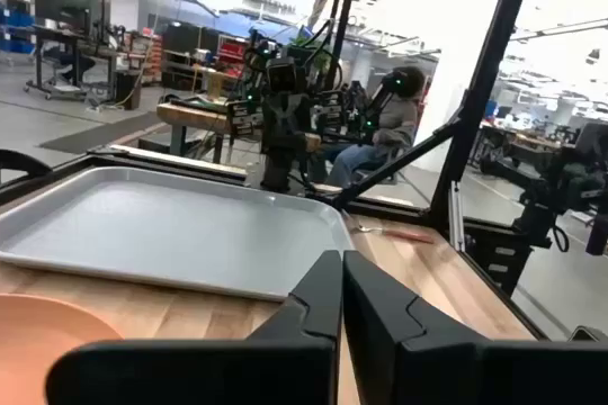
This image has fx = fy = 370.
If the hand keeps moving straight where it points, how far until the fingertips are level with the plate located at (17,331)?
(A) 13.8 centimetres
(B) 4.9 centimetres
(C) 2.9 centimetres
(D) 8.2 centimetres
A

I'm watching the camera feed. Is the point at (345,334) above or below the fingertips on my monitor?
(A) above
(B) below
B

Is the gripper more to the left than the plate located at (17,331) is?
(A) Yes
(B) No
B

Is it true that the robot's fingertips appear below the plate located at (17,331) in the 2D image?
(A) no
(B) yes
A

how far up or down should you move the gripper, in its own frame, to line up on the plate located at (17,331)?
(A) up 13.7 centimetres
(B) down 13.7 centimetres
B

